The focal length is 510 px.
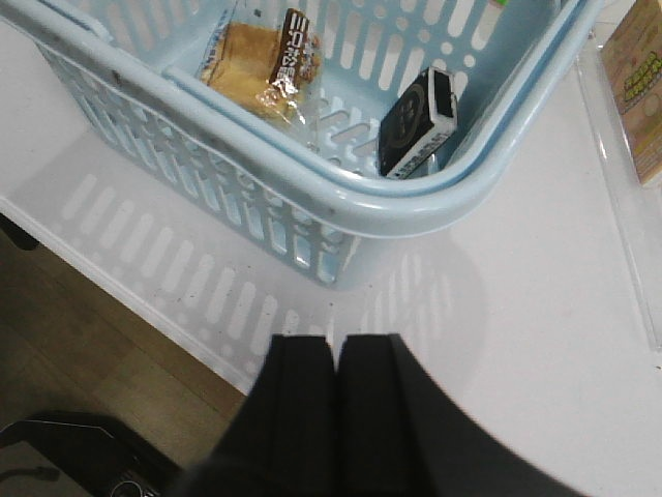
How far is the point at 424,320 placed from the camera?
375 mm

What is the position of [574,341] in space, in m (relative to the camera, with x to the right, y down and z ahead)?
(0.182, 0.077, 0.379)

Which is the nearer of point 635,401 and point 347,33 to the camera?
point 635,401

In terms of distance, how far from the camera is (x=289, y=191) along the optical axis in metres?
0.206

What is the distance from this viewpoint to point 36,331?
3.735 ft

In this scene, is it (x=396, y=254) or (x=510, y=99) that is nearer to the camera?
(x=510, y=99)

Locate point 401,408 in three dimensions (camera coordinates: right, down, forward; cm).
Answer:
(1.3, 2.9, 8.7)

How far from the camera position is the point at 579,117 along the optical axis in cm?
47.7

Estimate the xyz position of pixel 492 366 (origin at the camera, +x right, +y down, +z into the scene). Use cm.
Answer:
(11.8, 9.2, 36.5)

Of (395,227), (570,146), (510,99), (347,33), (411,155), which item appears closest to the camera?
(395,227)

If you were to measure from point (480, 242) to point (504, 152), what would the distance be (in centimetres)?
20.5

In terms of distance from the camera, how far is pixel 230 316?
0.362 meters

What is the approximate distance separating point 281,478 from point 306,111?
358 mm

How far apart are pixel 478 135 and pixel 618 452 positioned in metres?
0.263

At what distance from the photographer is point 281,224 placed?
308 mm

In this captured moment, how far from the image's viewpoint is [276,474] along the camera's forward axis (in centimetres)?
7.1

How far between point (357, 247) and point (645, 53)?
1.123 feet

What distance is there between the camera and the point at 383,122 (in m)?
0.430

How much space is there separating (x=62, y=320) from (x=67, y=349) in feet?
0.228

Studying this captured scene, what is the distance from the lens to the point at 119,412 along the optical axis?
108.1cm

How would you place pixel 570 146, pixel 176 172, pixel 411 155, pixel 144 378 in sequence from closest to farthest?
1. pixel 176 172
2. pixel 411 155
3. pixel 570 146
4. pixel 144 378

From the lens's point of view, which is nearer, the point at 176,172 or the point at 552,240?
the point at 176,172

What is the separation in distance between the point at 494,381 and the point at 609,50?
1.122 ft
